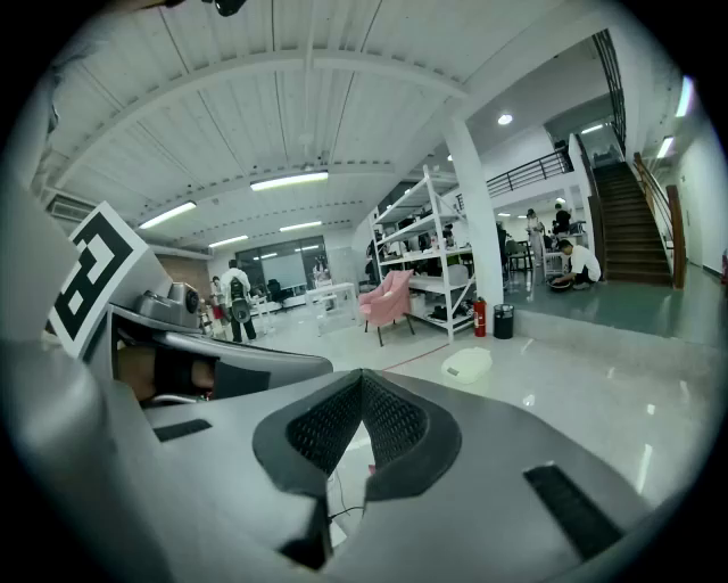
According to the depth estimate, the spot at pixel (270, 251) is 5.10 metres from the camera.
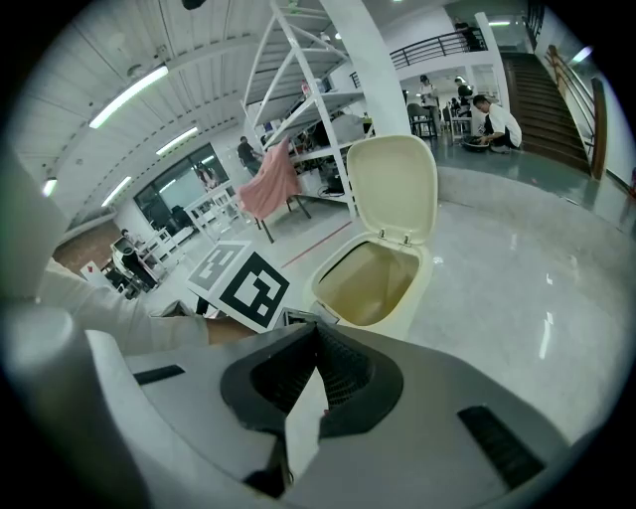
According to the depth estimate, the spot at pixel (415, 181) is 0.22 metres from the camera.
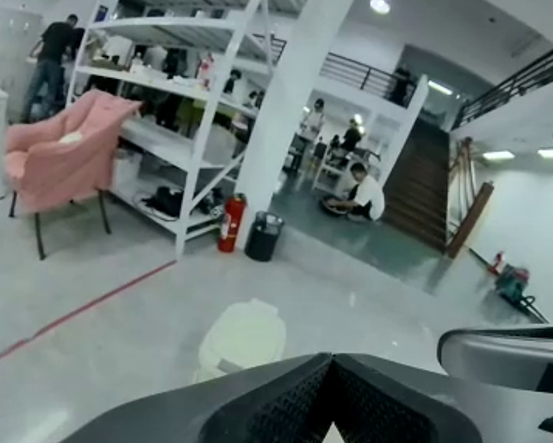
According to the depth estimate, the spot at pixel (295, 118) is 1.61 metres from the camera.
